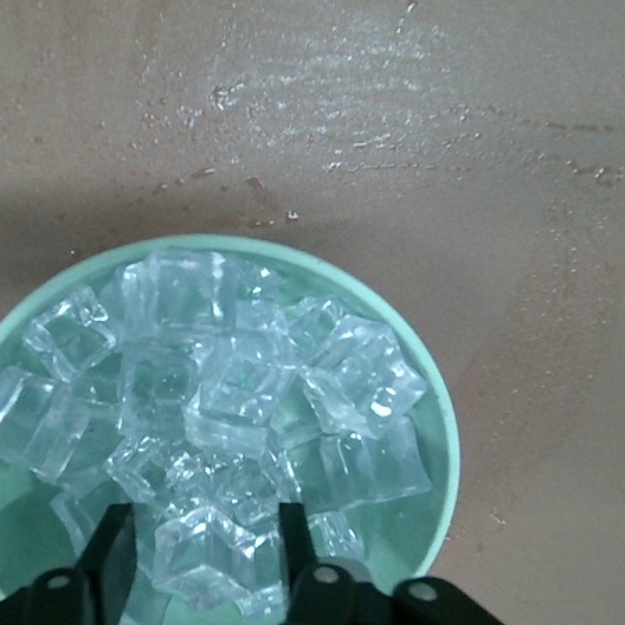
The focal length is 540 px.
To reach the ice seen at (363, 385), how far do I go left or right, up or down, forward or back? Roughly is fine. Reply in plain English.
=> Move the gripper 2 inches right, 2 inches up and 1 inch back.
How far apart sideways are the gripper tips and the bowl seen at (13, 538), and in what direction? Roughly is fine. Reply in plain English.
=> For the bowl: 2 inches left.
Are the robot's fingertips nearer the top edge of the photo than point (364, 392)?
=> No.
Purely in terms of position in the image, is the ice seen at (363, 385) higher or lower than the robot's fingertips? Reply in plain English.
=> In the image, the ice seen at (363, 385) appears higher than the robot's fingertips.
